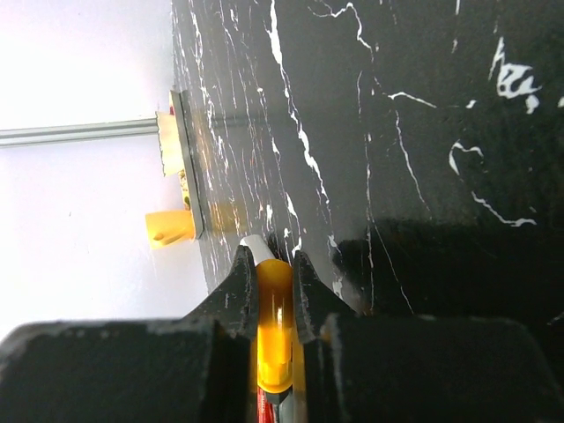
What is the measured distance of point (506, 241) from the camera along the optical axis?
66 mm

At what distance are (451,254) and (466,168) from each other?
20 millimetres

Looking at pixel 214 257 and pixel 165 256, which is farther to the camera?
pixel 165 256

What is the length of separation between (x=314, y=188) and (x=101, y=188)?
82.5 centimetres

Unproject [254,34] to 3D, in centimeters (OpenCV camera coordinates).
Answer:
(-1.7, -9.9, 18.8)

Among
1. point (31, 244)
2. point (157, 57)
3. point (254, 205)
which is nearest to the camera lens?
point (254, 205)

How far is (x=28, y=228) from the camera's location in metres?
0.769

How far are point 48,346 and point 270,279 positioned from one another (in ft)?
0.298

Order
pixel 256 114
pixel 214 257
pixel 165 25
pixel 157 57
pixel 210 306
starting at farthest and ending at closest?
pixel 157 57 > pixel 165 25 > pixel 214 257 > pixel 256 114 > pixel 210 306

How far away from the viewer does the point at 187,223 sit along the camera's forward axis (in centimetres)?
77.0

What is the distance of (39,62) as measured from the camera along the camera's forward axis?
61.2cm

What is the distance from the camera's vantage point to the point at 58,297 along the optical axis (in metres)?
0.759

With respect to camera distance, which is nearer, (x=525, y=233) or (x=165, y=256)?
(x=525, y=233)

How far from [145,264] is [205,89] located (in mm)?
575

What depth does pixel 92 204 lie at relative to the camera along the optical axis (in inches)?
32.21

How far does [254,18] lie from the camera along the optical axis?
0.184 m

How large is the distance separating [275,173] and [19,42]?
621mm

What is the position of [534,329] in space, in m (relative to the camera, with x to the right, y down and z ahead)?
(0.046, 0.021, 0.064)

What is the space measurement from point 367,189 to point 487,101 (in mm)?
48

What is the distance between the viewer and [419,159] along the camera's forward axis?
8.5 cm

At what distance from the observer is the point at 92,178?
83.0 cm

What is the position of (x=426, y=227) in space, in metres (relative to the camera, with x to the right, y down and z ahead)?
(0.035, 0.003, 0.086)

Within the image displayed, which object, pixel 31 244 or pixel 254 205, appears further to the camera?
pixel 31 244
